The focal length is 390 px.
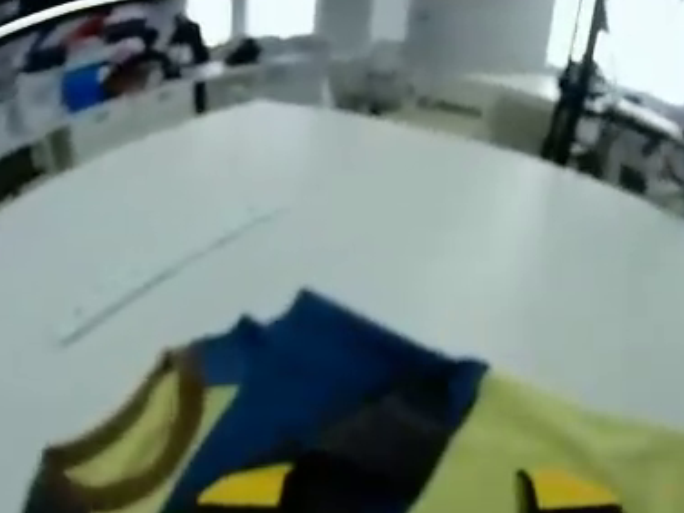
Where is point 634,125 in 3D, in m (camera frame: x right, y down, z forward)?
(0.542, -0.280, 0.558)

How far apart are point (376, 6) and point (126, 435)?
14.537 feet

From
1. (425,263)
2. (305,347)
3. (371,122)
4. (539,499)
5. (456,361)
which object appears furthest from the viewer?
(371,122)

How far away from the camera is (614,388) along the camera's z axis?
215mm

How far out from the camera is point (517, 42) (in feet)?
12.464

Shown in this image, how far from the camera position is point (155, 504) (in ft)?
0.522

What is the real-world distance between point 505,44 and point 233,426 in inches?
196.39

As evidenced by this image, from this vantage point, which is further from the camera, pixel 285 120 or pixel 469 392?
pixel 285 120

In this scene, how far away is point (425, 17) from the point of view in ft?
14.035

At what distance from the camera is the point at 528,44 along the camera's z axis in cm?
373.2

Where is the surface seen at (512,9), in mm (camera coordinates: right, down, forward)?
(1854, -3077, 3632)

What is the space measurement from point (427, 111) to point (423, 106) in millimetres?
399

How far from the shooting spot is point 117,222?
446mm

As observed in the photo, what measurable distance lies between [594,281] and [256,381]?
1.063 feet

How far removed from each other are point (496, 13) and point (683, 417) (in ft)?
16.413

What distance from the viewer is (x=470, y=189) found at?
0.501 metres

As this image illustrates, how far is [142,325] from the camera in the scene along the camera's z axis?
0.286 m

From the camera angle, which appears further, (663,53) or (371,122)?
(663,53)

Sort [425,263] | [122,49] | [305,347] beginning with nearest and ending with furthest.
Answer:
1. [305,347]
2. [425,263]
3. [122,49]

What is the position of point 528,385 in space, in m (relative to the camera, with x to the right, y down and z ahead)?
(0.123, 0.084, 0.223)

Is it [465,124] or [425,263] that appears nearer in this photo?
[425,263]

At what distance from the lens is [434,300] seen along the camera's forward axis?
1.002 feet

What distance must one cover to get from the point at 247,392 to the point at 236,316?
8.2cm
